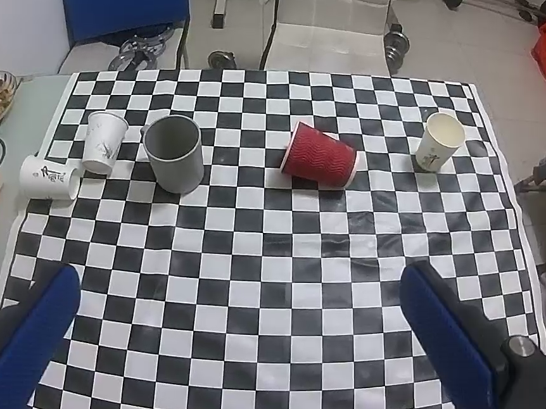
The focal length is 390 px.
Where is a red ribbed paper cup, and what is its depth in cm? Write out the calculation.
Position in the image: (320, 156)
Edges: (287, 146), (355, 171)
Apparent size = sqrt((355 - 287)^2 + (171 - 146)^2) = 72 px
Real size ≈ 11.7 cm
Distance = focal length * real size / apparent size = 390 * 11.7 / 72 = 63.4 cm
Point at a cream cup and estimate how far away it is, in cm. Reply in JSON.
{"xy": [440, 140], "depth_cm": 59.2}
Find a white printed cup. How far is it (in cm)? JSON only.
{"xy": [49, 178], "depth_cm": 58.9}
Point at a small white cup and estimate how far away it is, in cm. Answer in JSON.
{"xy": [104, 132], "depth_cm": 63.9}
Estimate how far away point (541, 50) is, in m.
1.955
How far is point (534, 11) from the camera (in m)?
2.259
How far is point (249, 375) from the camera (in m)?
0.468
